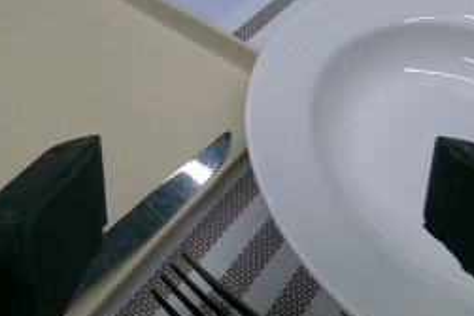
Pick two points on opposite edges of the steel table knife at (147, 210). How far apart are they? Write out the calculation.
Actual size ≈ 1.5 cm
Opposite edges: (139, 201), (161, 226)
Apparent size = sqrt((161 - 139)^2 + (226 - 201)^2) = 33 px
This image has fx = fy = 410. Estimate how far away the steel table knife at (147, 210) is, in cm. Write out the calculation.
Distance from the camera = focal length * actual size / apparent size = 410 * 1.5 / 33 = 18.6 cm
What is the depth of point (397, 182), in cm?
19.2
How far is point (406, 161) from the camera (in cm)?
19.9
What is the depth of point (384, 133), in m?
0.207
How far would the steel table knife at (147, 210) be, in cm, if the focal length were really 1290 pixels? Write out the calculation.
Distance from the camera = focal length * actual size / apparent size = 1290 * 1.5 / 33 = 58.6 cm
